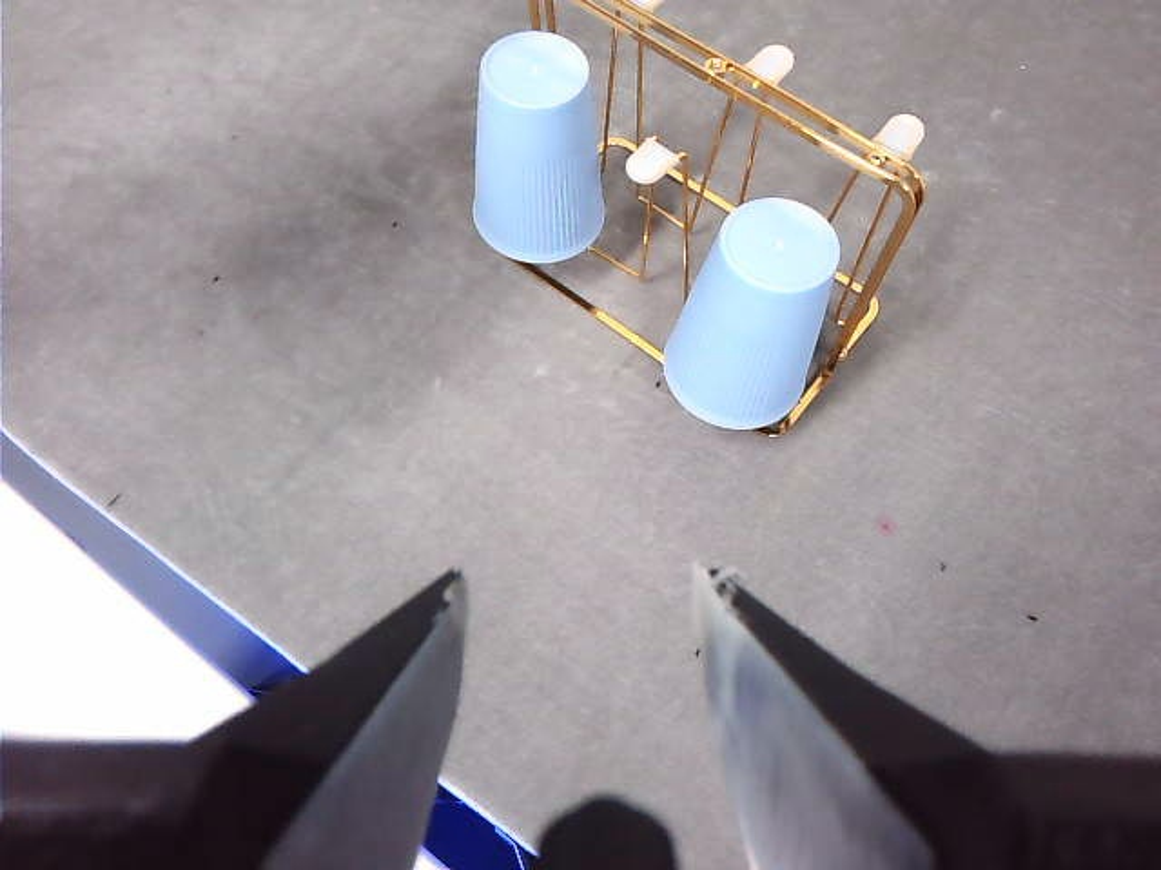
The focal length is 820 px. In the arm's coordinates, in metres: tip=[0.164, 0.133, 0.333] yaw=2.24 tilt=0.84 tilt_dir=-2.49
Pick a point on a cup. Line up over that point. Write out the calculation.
Cup: at (537, 209)
Where the gripper would land: (574, 767)
Gap right in the picture ~ -0.026 m
Gap up in the picture ~ 0.278 m
Picture right, in the arm's axes = (cos(yaw), sin(yaw)) = (cos(2.24), sin(2.24)) = (-0.620, 0.784)
Picture up, in the arm's axes = (-sin(yaw), cos(yaw)) = (-0.784, -0.620)
Move = gap right * picture right + gap up * picture up = -0.026 * (-0.620, 0.784) + 0.278 * (-0.784, -0.620) = (-0.202, -0.193) m
Target = tip + move = (0.164, 0.133) + (-0.202, -0.193) = (-0.038, -0.060) m
Length of the move = sqrt((-0.202)**2 + (-0.193)**2) = 0.279 m
Lined up to begin with (within 0.02 m)? 0.279 >= 0.02, so no
